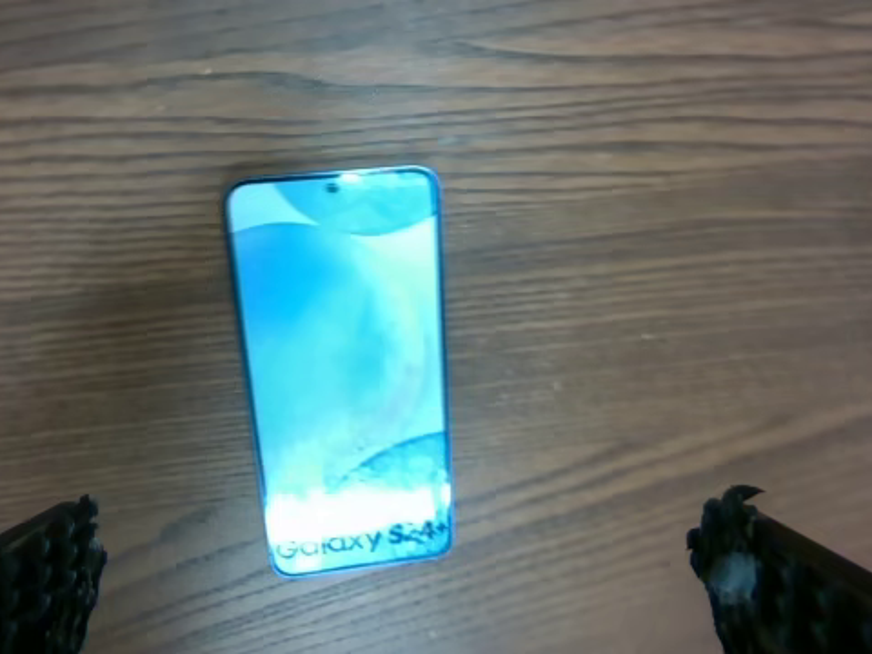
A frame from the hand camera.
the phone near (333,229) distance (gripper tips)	13.1 centimeters
